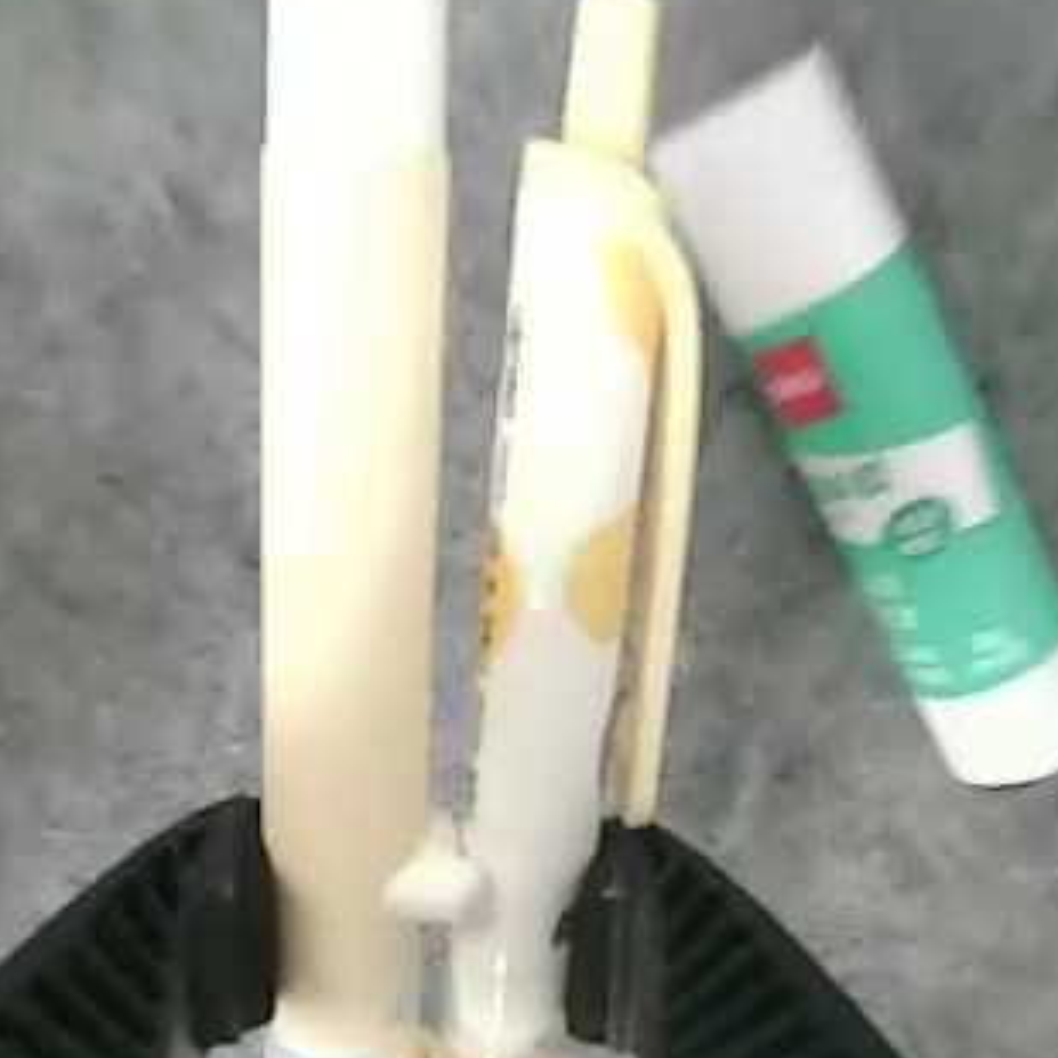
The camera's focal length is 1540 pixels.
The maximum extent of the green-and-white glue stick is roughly 0.081 metres.
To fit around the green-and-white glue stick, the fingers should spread 0.019 metres.
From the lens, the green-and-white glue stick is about 0.152 metres away.
